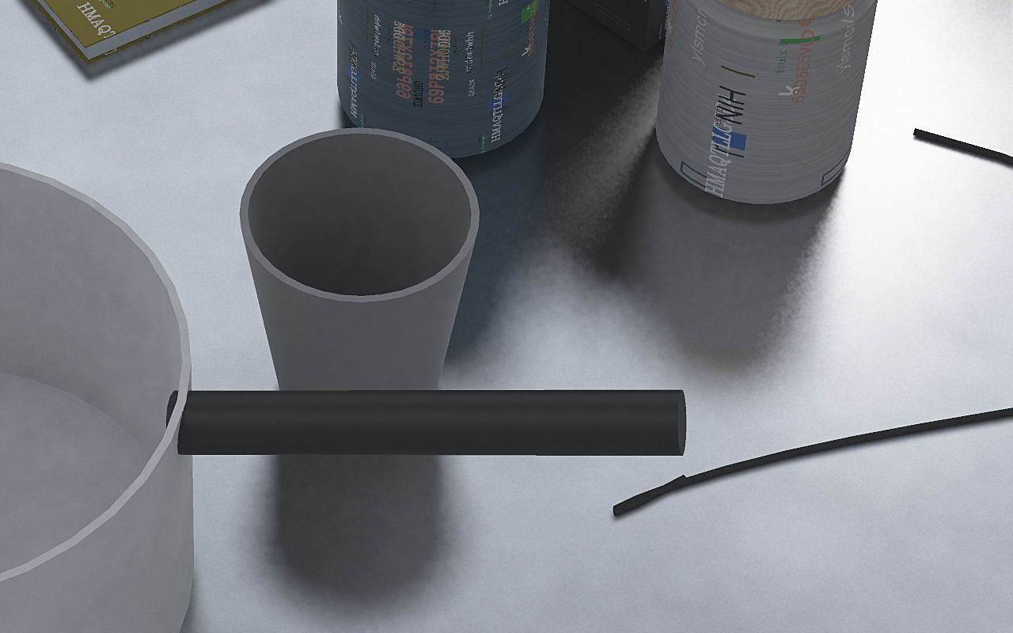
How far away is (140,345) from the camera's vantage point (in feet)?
3.654

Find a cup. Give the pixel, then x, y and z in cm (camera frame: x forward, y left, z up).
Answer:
(358, 244), at (117.9, 5.7, 2.7)

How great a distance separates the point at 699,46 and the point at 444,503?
0.209 metres

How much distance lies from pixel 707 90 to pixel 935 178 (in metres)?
0.118

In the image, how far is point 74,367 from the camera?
1.160 metres

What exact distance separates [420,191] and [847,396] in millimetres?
186

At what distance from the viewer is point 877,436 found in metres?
1.178

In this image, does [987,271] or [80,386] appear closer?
[80,386]

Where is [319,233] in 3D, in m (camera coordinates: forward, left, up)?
(1.171, 0.071, 0.031)

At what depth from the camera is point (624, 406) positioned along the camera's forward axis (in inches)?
39.39

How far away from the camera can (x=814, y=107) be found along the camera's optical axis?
121.6cm

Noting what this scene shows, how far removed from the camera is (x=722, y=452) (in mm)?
1173

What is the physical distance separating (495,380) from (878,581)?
0.169 meters

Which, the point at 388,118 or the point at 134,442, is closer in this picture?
the point at 134,442

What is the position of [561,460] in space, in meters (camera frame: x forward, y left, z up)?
(1.167, -0.021, -0.055)

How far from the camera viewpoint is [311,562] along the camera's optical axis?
1.131m

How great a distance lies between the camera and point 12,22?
1313 millimetres

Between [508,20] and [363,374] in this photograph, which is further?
[508,20]
